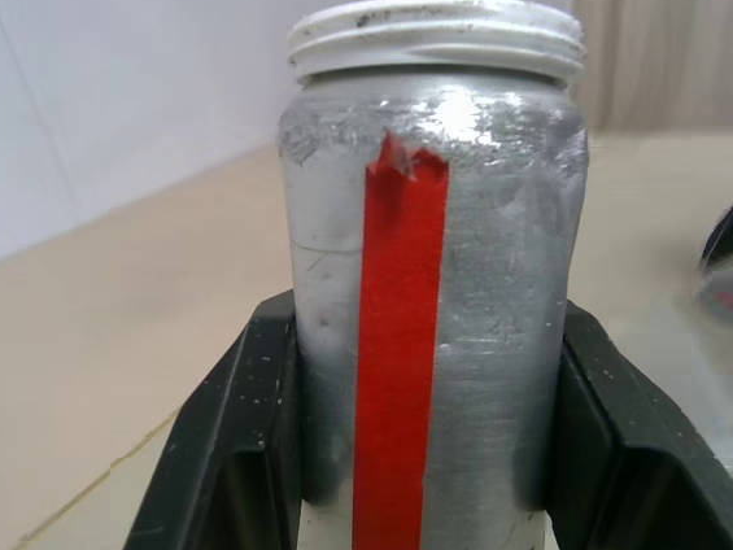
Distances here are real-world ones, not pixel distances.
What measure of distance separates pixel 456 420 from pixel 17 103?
2.107 feet

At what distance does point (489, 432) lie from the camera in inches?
2.53

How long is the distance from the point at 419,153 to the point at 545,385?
0.113ft

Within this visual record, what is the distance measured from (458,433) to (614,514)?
21 mm

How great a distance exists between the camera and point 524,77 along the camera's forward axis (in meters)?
0.06

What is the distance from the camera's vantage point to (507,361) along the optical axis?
0.06 m

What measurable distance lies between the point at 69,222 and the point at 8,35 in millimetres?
203

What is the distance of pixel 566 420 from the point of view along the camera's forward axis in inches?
2.68

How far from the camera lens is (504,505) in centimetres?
6.9

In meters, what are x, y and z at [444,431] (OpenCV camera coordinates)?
(0.010, 0.019, 0.063)

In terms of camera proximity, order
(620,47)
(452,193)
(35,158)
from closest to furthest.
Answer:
(452,193)
(35,158)
(620,47)

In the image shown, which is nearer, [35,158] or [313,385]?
[313,385]

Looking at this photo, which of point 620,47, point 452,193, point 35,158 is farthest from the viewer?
point 620,47

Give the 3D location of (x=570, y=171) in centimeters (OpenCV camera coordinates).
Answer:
(2.5, -1.3, 6.3)

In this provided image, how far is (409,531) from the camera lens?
6.6cm

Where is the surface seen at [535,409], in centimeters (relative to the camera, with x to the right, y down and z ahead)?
(2.2, 1.8, 6.7)

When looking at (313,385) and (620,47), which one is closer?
(313,385)

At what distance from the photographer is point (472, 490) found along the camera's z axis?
66mm

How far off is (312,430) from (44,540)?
20.0 cm

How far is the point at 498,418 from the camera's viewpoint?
0.210ft

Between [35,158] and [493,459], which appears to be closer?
[493,459]

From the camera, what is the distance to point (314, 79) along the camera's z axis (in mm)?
66
